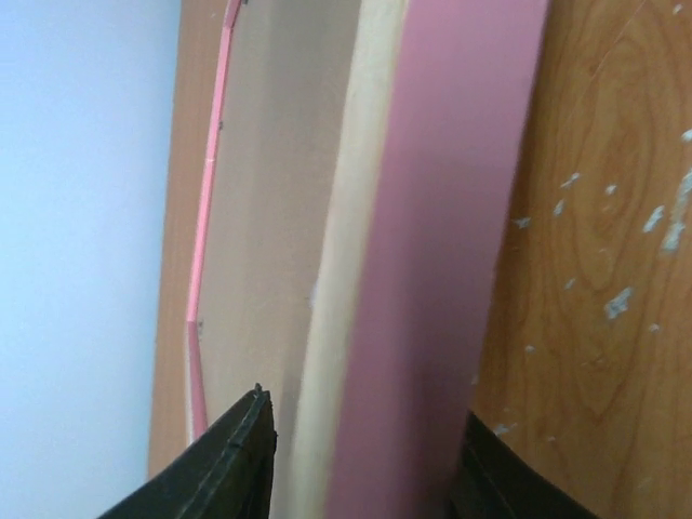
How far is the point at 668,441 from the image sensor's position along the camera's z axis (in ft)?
0.491

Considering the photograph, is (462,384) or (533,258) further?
(533,258)

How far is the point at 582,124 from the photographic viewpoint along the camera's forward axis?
178 mm

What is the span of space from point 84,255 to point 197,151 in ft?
0.738

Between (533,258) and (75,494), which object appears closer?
(533,258)

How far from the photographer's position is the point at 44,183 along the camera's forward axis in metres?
0.546

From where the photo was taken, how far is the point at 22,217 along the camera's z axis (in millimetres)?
532

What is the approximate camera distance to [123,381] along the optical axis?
61.8 cm

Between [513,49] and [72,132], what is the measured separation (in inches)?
25.56

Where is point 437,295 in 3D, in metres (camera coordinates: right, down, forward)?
(0.015, 0.006, 0.067)

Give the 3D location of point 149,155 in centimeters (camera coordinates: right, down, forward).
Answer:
(-28.7, -15.8, 62.7)

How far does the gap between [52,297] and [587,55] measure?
0.634 m

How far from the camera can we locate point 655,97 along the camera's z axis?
15.9 centimetres

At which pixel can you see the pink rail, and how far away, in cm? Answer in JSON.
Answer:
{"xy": [433, 271], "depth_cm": 6.7}

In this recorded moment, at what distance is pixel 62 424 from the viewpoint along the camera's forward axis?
57.1 cm

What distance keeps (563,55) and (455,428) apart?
0.608ft

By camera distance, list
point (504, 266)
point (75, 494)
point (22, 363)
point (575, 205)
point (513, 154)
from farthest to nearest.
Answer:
point (75, 494), point (22, 363), point (504, 266), point (575, 205), point (513, 154)

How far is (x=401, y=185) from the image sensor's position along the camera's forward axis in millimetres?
65
